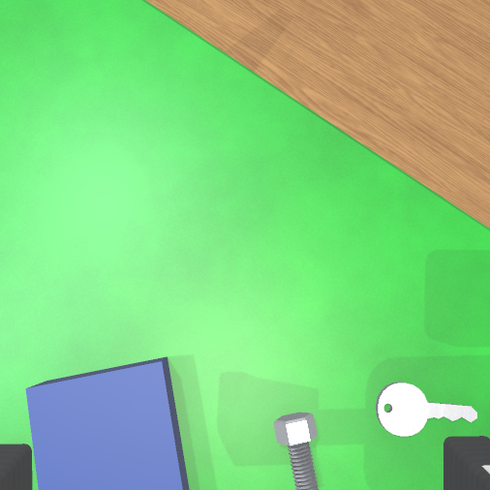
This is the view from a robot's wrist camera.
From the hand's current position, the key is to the right.
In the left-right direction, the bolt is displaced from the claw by 2.6 centimetres right.
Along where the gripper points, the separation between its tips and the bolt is 10.9 centimetres.
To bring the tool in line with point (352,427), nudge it right.
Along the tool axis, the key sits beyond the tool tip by 12.2 centimetres.
